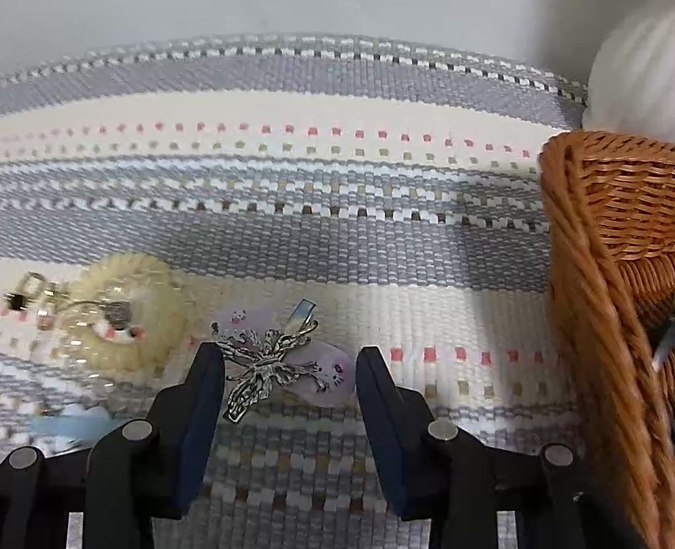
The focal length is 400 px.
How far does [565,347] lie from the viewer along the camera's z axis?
0.476 ft

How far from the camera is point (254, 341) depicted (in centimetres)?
14.7

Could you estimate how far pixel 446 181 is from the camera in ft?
0.64

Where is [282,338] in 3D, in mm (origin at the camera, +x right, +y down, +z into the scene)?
(-20, 24, 149)

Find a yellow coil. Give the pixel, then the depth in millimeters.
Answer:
[127,318], 134 millimeters

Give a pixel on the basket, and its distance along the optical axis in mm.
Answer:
(597, 237), 99 mm

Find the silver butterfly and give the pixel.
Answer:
(267, 370)

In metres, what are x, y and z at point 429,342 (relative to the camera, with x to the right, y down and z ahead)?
(0.036, 0.026, 0.151)

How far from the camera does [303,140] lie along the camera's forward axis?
20.2 cm

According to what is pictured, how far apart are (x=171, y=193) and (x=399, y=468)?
0.16 meters

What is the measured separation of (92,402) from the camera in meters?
0.13

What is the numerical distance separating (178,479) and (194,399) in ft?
0.08

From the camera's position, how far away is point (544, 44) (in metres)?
0.23

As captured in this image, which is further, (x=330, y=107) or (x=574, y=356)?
(x=330, y=107)

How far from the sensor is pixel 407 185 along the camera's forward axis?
191mm

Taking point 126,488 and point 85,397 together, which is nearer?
point 126,488

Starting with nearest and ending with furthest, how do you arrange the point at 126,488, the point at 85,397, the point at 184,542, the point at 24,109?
the point at 126,488 → the point at 184,542 → the point at 85,397 → the point at 24,109

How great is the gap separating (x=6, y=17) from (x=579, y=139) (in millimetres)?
397

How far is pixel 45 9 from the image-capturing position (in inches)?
7.62

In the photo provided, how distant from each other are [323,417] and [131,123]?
0.19 meters
